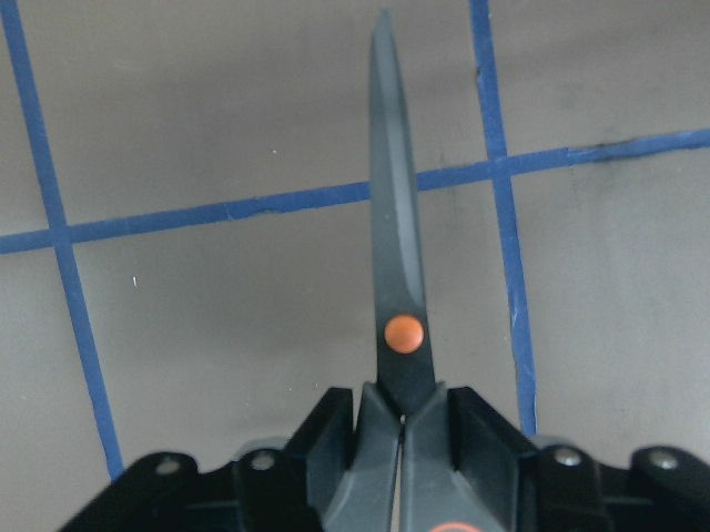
**Question:** How far back from the lens is the spot at pixel 373,24? Give it in centimeters. Roughly is fine. Spell it out.
**Answer:** twenty-six centimetres

**Question:** How far back from the lens is the small grey-handled scissors @ 397,244? Give it in centimeters. Roughly is fine. Spell it out.
**Answer:** fourteen centimetres

**Question:** How far back from the lens is the spot at pixel 641,514? Give it in centimeters. Roughly is fine. Spell it out.
**Answer:** ten centimetres

